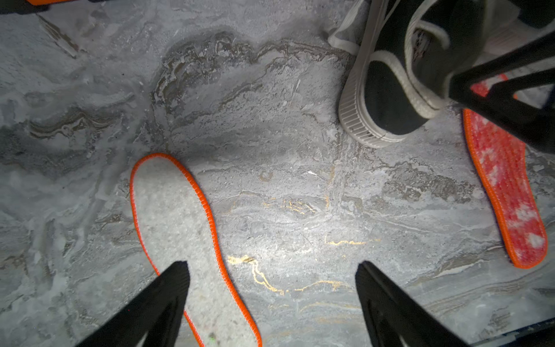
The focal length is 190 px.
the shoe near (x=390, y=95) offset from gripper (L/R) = Right: 0.103 metres
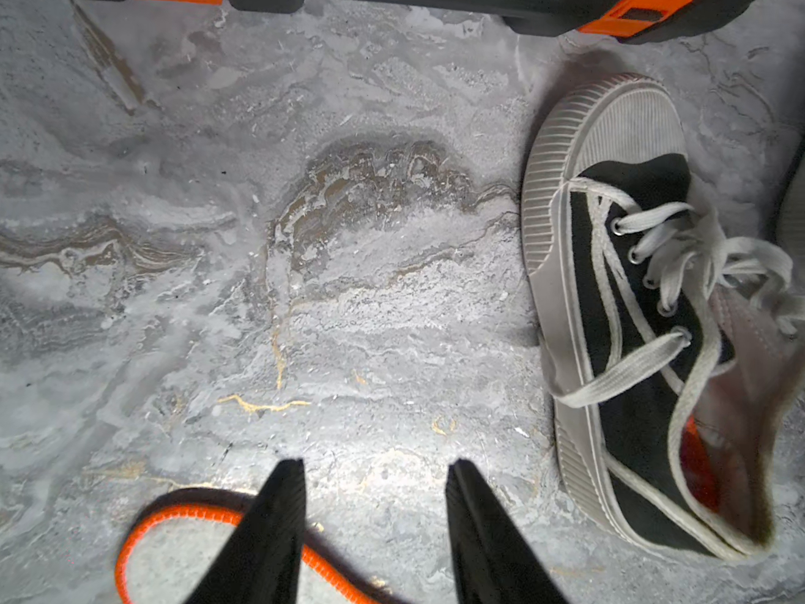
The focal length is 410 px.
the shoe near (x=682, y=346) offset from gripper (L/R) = Right: 0.133 metres
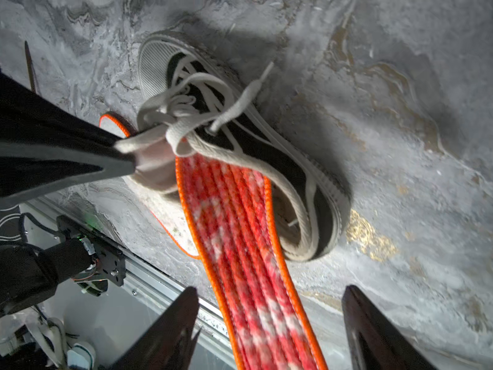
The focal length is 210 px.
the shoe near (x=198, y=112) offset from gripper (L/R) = Left: 0.051 metres
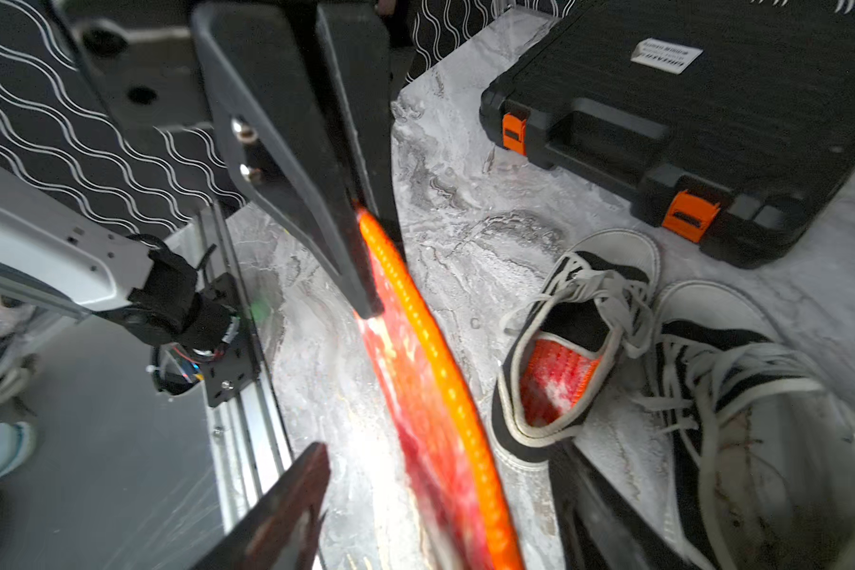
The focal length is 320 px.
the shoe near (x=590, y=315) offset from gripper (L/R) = Right: 0.131 metres
